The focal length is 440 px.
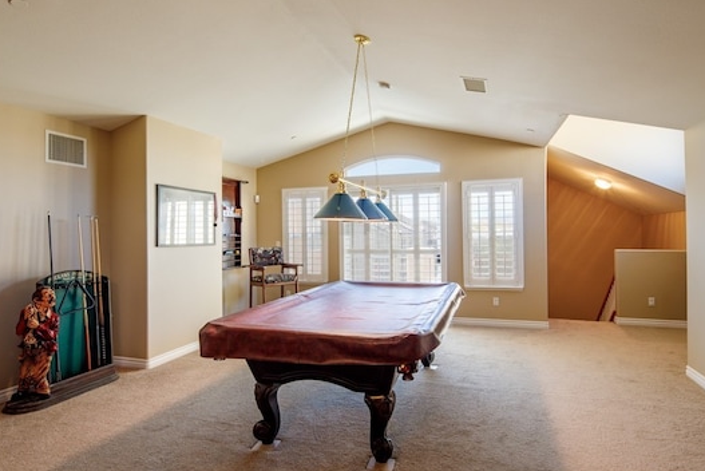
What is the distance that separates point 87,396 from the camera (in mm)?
3599

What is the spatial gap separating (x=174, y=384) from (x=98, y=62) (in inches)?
107

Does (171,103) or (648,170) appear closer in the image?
(171,103)

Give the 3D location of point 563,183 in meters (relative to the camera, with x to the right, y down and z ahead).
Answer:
(3.96, -0.97, 8.34)

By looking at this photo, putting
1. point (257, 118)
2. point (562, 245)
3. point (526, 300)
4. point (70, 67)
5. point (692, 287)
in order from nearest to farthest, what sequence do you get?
point (70, 67) < point (692, 287) < point (257, 118) < point (526, 300) < point (562, 245)

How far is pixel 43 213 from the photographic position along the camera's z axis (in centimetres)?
384

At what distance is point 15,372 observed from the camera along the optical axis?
11.8ft

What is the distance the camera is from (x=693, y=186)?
13.0 feet

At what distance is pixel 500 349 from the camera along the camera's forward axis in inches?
198

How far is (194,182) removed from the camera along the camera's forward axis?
5062 mm

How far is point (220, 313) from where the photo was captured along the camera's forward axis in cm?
546

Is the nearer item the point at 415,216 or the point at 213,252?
the point at 213,252

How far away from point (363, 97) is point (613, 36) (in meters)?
3.14

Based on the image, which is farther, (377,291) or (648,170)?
(648,170)

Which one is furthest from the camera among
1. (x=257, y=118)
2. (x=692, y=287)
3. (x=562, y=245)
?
(x=562, y=245)

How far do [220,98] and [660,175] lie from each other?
5221 mm

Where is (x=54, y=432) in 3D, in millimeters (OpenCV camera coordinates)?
(-2007, 1326, 2933)

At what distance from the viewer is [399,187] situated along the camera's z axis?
671 centimetres

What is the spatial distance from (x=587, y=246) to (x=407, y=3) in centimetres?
693

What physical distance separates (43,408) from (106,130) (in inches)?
106

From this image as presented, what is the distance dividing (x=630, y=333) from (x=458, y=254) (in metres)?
2.41

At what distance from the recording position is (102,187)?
4.46 metres

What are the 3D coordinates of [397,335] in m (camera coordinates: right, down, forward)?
(0.23, 0.50, 2.24)
